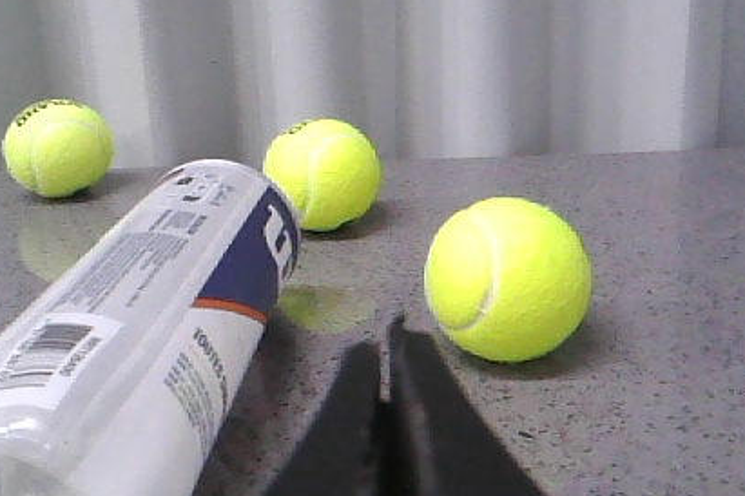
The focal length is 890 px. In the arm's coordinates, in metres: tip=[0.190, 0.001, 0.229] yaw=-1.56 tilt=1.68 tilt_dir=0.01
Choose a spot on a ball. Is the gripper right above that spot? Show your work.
Ball: at (508, 281)
Going straight down, the gripper lands: below the picture
Offset right in the picture ≈ 0.042 m
Offset up in the picture ≈ 0.209 m
Picture right, in the arm's axes = (cos(yaw), sin(yaw)) = (cos(-1.56), sin(-1.56)) = (0.011, -1.000)
Picture up, in the arm's axes = (-sin(yaw), cos(yaw)) = (1.000, 0.011)
Move = offset right * picture right + offset up * picture up = 0.042 * (0.011, -1.000) + 0.209 * (1.000, 0.011) = (0.209, -0.040) m
New position = tip + move = (0.190, 0.001) + (0.209, -0.040) = (0.399, -0.039) m
Length of the move = sqrt(0.209^2 + (-0.040)^2) = 0.213 m
Lined up (within 0.02 m)? 0.213 >= 0.02, so no
